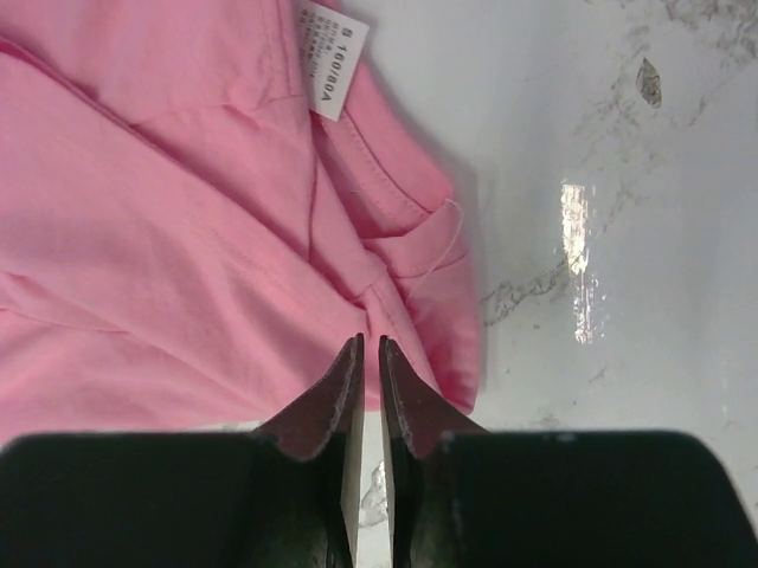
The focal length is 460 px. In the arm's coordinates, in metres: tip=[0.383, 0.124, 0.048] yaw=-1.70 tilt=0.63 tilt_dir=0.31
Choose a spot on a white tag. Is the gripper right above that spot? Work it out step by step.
White tag: at (333, 38)
Going straight down, the gripper lands at: (388, 325)
Error right in the picture ≈ -0.021 m
Error up in the picture ≈ 0.096 m
Picture right, in the arm's axes = (cos(yaw), sin(yaw)) = (cos(-1.70), sin(-1.70)) = (-0.129, -0.992)
Picture up, in the arm's axes = (-sin(yaw), cos(yaw)) = (0.992, -0.129)
Move = error right × picture right + error up × picture up = -0.021 × (-0.129, -0.992) + 0.096 × (0.992, -0.129) = (0.098, 0.008) m
Target = tip + move = (0.383, 0.124) + (0.098, 0.008) = (0.481, 0.132) m
Length of the move = √(0.098² + 0.008²) = 0.098 m
Lined up (within 0.02 m)? 0.098 ≥ 0.02, so no
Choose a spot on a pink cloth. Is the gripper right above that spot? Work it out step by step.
Pink cloth: at (204, 233)
Going straight down, the gripper lands at: (388, 325)
Error right in the picture ≈ -0.073 m
Error up in the picture ≈ 0.031 m
Picture right, in the arm's axes = (cos(yaw), sin(yaw)) = (cos(-1.70), sin(-1.70)) = (-0.129, -0.992)
Picture up, in the arm's axes = (-sin(yaw), cos(yaw)) = (0.992, -0.129)
Move = error right × picture right + error up × picture up = -0.073 × (-0.129, -0.992) + 0.031 × (0.992, -0.129) = (0.040, 0.068) m
Target = tip + move = (0.383, 0.124) + (0.040, 0.068) = (0.423, 0.192) m
Length of the move = √(0.040² + 0.068²) = 0.079 m
Lined up (within 0.02 m)? 0.079 ≥ 0.02, so no
